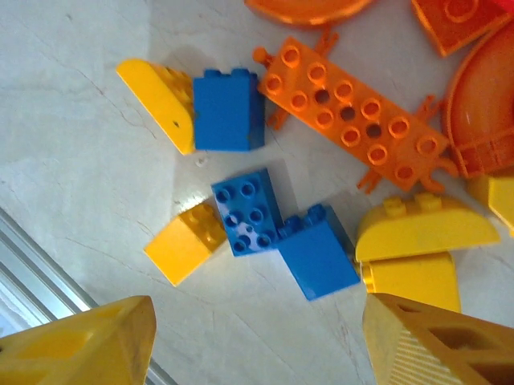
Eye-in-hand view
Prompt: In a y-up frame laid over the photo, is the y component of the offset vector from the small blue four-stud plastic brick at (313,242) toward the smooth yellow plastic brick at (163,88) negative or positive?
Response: positive

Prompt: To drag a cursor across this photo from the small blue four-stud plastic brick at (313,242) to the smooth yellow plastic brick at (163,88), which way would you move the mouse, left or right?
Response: left

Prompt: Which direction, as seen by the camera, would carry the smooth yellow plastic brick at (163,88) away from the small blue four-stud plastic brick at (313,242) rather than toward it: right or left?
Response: left

